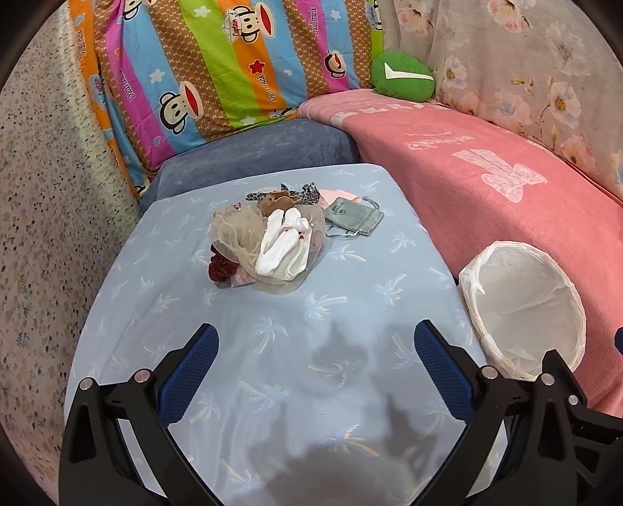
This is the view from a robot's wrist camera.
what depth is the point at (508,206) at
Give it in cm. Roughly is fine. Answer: ~34 centimeters.
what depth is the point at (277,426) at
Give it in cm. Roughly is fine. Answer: ~20 centimeters.
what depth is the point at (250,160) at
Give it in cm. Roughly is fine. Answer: ~70 centimeters.
